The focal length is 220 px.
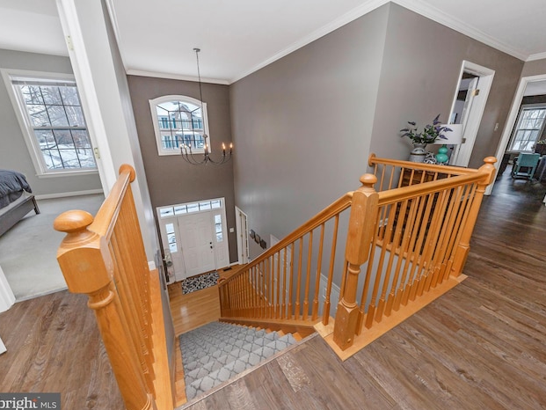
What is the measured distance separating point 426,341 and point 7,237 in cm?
447

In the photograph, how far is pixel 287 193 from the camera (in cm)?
367

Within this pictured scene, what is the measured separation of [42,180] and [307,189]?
525cm

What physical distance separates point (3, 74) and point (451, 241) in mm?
6817

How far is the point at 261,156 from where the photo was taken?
4278mm

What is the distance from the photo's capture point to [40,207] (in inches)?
153

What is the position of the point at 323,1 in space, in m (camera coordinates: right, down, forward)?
(0.45, -1.82, 1.94)

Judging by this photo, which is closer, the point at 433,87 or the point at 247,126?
the point at 433,87

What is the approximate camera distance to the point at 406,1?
6.17ft

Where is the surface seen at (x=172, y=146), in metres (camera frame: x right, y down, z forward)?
(-2.36, -1.38, 5.13)

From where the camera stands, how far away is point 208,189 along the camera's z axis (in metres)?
5.77

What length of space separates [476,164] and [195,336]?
5.54 metres

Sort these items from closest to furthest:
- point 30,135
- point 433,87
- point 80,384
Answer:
point 80,384, point 433,87, point 30,135

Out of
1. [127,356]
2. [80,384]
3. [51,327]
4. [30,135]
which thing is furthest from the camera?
[30,135]

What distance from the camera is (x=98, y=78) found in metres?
1.56

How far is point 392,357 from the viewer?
127 centimetres

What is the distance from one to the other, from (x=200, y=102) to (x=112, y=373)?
16.7 ft

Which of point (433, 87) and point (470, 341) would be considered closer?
point (470, 341)

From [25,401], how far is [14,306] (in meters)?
0.99

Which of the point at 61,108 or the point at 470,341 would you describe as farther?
the point at 61,108

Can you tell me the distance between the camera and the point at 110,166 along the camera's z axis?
1.72 meters

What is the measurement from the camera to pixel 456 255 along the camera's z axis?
1.87 meters

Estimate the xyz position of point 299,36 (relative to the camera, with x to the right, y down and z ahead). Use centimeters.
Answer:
(32, -205, 265)
